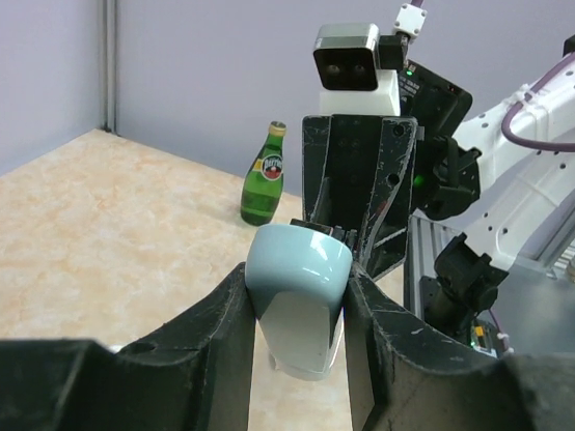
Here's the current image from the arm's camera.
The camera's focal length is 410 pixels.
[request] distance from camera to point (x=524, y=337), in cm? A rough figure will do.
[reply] 65
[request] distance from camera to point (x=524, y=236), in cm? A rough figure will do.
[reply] 51
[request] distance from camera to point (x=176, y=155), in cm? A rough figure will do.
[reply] 88
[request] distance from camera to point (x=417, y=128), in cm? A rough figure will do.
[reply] 27
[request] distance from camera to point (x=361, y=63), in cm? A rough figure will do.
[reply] 26
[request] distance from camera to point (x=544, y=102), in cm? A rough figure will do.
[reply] 40
